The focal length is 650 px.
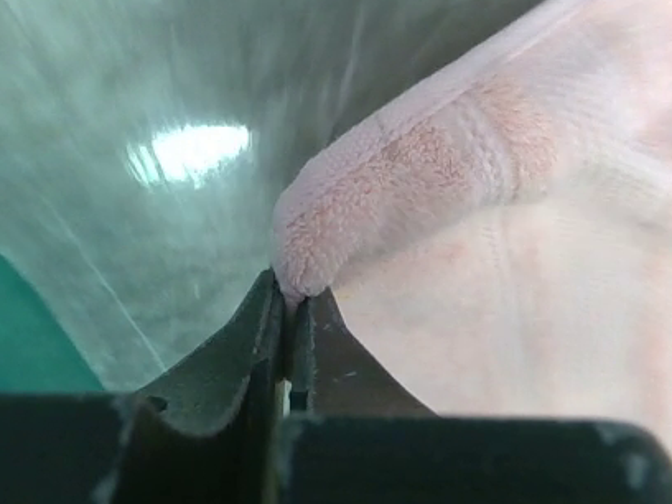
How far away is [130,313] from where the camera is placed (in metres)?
0.22

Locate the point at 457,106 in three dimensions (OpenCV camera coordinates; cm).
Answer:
(3.4, -4.2, 18.2)

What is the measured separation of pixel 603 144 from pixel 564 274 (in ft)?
0.17

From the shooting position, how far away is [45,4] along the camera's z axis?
160mm

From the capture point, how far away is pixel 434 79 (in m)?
0.18

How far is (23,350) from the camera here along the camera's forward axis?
22.0 cm

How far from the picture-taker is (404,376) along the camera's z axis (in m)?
0.24

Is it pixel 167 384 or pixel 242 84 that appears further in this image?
pixel 242 84

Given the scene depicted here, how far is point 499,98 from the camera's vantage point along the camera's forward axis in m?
0.18

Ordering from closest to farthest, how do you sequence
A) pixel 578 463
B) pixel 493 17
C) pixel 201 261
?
pixel 578 463, pixel 493 17, pixel 201 261

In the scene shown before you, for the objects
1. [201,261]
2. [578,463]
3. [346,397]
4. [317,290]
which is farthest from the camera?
[201,261]

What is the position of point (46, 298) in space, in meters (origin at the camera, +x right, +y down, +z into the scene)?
(-0.095, 0.015, 0.210)

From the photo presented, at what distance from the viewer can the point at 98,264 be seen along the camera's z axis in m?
0.20

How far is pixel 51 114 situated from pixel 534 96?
138 millimetres

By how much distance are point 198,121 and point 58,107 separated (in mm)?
39

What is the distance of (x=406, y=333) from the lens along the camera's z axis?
0.23 meters

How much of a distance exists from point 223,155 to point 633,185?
130mm

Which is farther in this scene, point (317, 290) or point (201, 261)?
point (201, 261)

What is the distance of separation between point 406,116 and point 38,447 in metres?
0.16

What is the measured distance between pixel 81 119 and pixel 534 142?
0.432ft

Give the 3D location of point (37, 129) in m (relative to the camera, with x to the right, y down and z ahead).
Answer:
(-0.085, -0.035, 0.178)

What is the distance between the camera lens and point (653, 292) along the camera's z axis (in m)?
0.24

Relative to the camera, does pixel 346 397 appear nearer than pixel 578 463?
No
